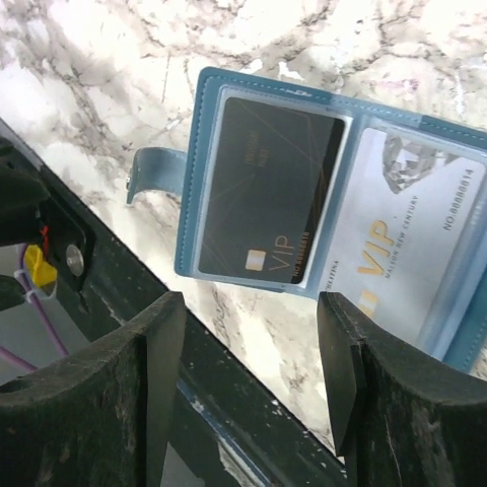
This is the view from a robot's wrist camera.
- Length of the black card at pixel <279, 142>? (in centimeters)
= 8.5
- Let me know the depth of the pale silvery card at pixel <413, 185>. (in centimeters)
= 17.8
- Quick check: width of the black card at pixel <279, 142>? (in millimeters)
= 53
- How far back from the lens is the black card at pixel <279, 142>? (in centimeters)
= 19.3
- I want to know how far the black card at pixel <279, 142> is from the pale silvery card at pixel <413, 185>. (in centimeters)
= 6.0
